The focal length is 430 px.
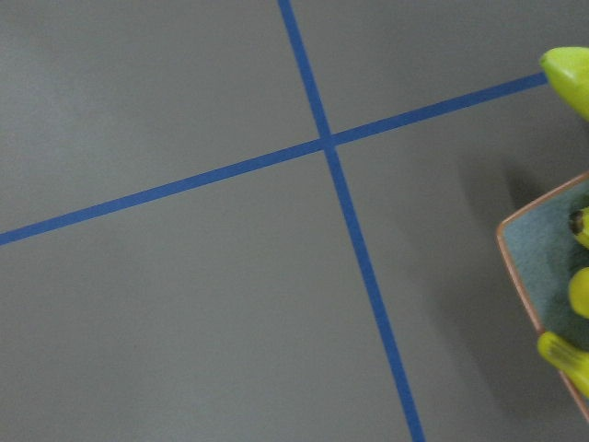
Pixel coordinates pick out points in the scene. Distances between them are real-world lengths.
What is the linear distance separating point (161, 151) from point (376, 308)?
0.22 m

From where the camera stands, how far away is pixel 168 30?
372 mm

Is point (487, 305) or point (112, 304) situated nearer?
point (487, 305)

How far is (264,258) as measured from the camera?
0.36 m

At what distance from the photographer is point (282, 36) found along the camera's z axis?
0.36 metres

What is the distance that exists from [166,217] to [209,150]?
0.07m

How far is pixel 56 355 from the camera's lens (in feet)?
1.23

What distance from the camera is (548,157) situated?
33.3 cm

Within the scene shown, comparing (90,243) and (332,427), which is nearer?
(332,427)

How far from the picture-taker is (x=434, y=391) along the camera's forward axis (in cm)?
33.7

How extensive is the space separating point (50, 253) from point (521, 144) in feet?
1.33

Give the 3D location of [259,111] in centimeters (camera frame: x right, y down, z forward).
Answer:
(-2.9, -9.4, 36.0)

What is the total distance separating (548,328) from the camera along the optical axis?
0.955ft

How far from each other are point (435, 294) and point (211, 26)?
29.3 centimetres

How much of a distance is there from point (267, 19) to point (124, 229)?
0.713ft

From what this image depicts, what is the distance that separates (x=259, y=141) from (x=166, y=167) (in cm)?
8.4

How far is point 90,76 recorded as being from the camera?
378 millimetres

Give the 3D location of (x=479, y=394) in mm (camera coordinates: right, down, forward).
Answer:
(144, 134, 333)

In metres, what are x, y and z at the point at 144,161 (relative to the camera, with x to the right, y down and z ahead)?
(-0.130, -0.053, 0.370)

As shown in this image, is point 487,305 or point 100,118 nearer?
point 487,305

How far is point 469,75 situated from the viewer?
1.120 feet
